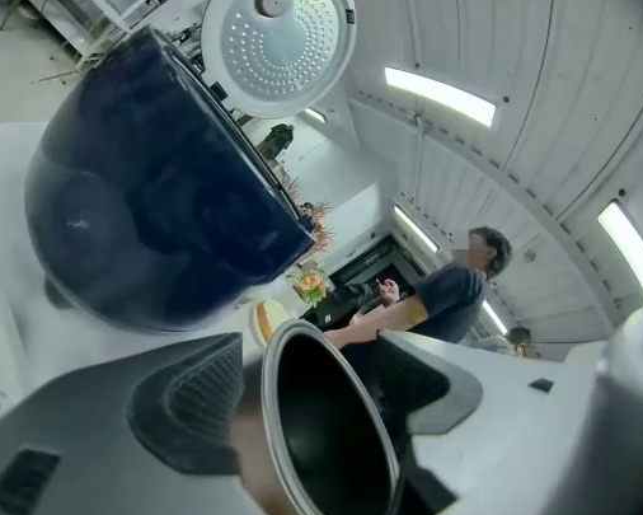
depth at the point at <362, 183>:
11.0ft.
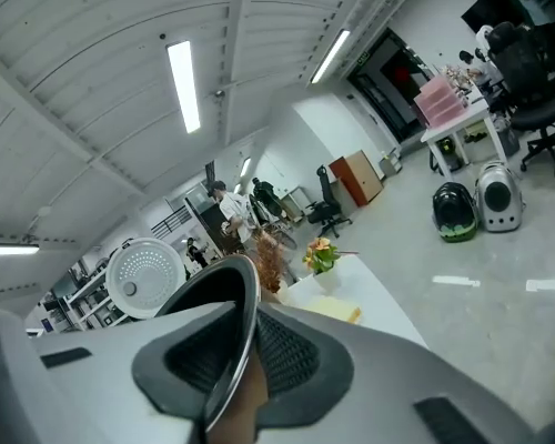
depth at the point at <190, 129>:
5.7ft.
